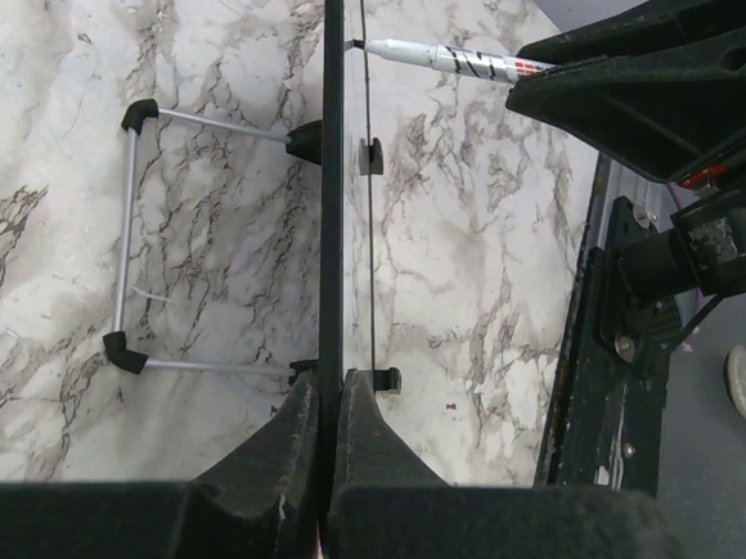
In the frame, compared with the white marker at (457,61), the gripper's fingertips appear lower.
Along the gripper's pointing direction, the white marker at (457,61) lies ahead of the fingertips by 0.142 meters.
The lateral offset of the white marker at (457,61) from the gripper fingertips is 0.047 meters right.
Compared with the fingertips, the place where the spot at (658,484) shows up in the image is lower.
